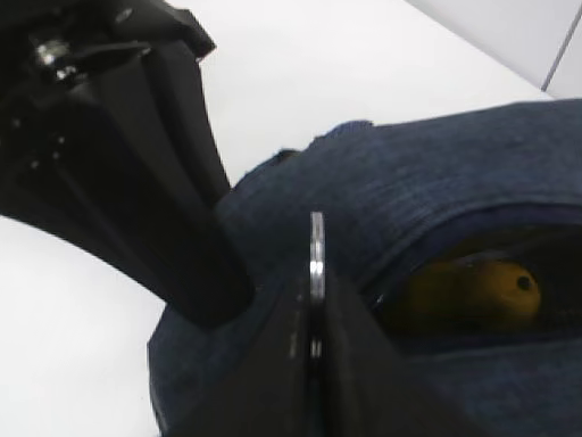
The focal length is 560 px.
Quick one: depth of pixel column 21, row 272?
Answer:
393 mm
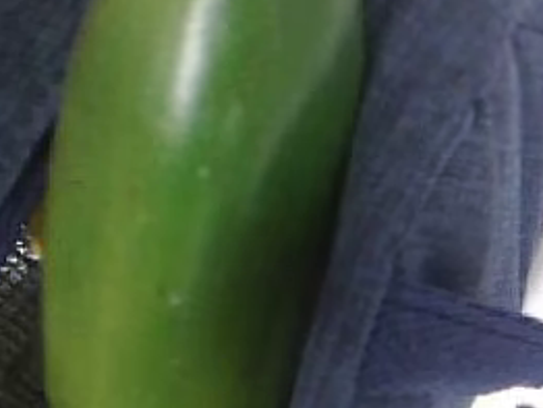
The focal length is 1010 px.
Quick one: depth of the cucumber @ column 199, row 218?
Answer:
141 mm
